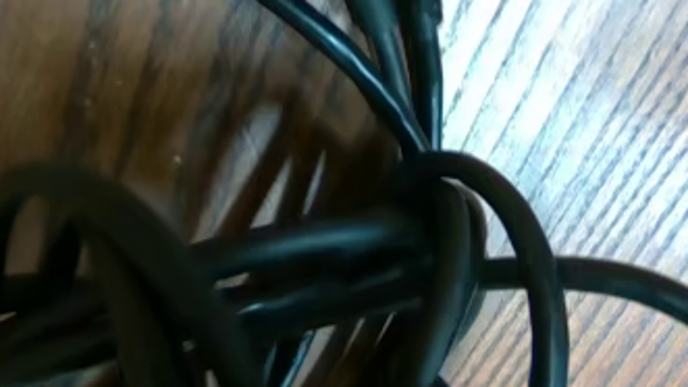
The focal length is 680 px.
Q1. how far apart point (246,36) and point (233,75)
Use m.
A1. 0.007m

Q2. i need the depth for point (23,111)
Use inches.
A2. 4.2in

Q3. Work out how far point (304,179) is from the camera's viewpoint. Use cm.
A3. 12.7cm

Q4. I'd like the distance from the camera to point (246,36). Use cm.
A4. 11.2cm

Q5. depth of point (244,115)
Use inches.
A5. 4.7in

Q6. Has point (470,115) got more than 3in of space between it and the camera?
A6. yes

